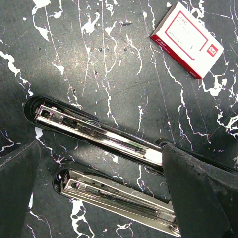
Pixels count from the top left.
Q: Width of the closed box @ <188, 39> please. Answer in centimetres. A rough figure will do. Answer in a sentence.
A: A gripper closing on the closed box @ <188, 39> needs an opening of about 4 centimetres.
Q: What's the depth to the closed box @ <188, 39>? Answer in centimetres. A rough figure will do. Answer in a sentence.
A: Along the camera's viewing axis, the closed box @ <188, 39> is 21 centimetres out.
Q: Longest side of the closed box @ <188, 39> — how long? Answer in centimetres. A rough figure will do. Answer in a sentence.
A: In real life, the closed box @ <188, 39> is about 7 centimetres long.
